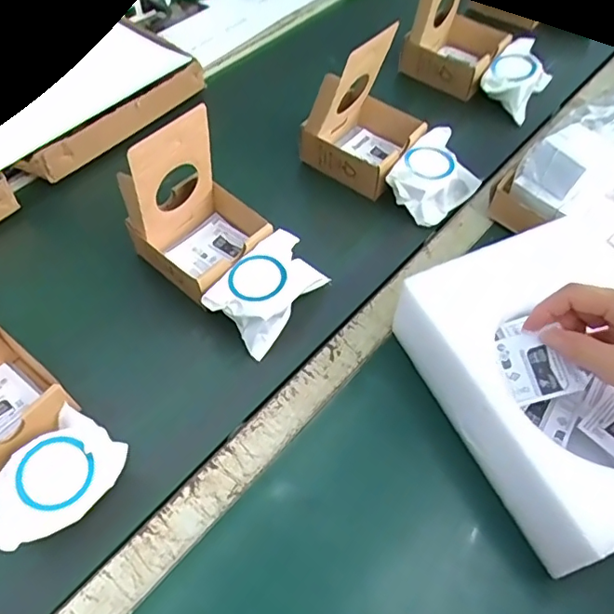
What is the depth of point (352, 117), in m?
0.545
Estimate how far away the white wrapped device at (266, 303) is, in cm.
51.9
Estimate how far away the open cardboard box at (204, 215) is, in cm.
51.2
